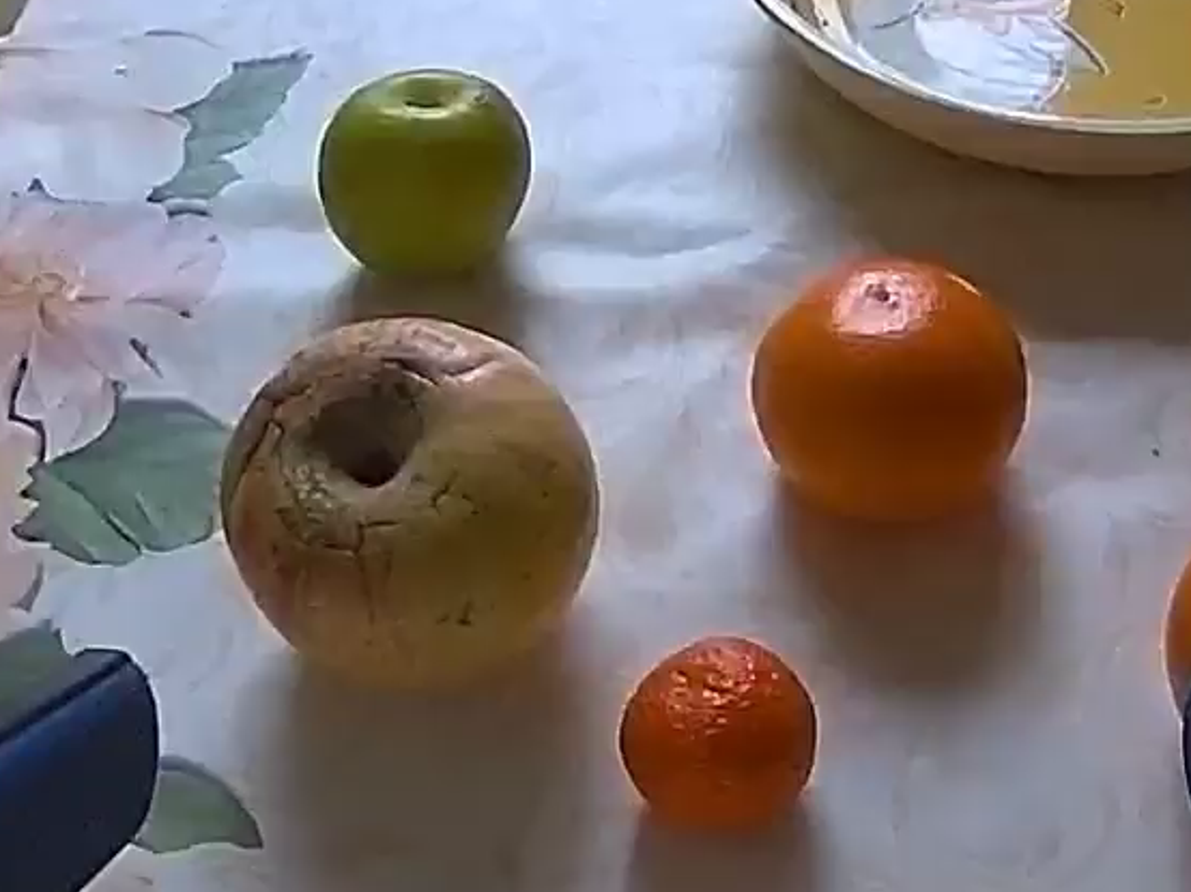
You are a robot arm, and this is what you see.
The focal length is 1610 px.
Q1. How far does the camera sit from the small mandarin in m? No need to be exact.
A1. 0.28 m

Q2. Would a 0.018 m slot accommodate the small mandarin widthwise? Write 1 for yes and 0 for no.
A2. 0

